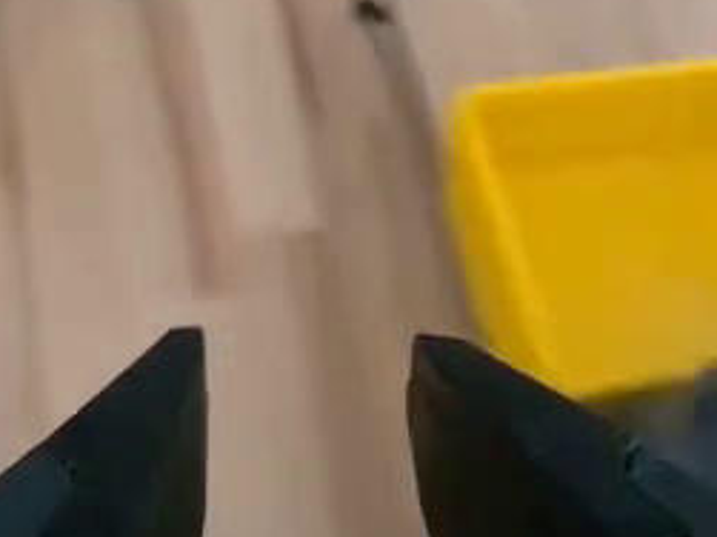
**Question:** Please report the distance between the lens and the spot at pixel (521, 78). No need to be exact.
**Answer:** About 17 in

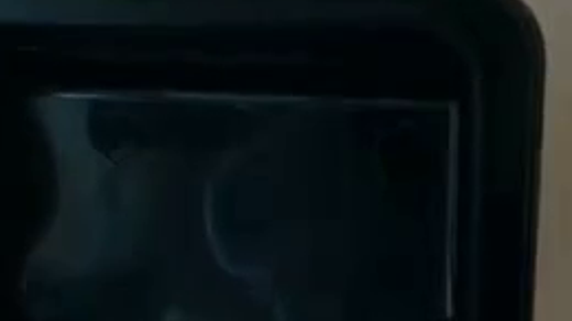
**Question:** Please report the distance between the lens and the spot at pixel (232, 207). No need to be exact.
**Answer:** About 7 in

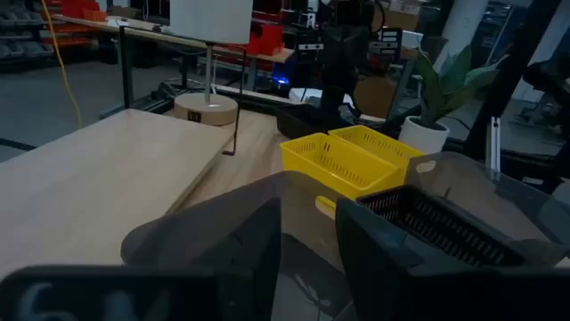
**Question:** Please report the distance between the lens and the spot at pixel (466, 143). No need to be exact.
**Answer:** About 28 in

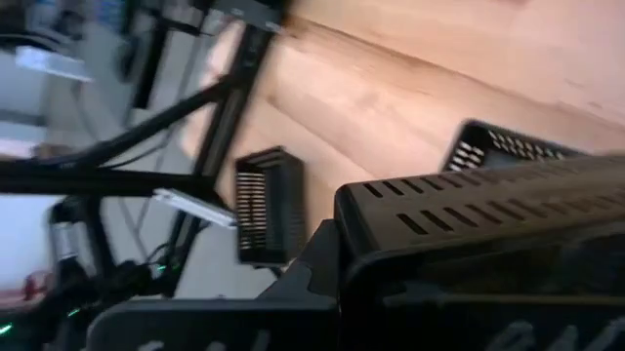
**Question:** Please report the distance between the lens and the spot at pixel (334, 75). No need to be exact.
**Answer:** About 17 in

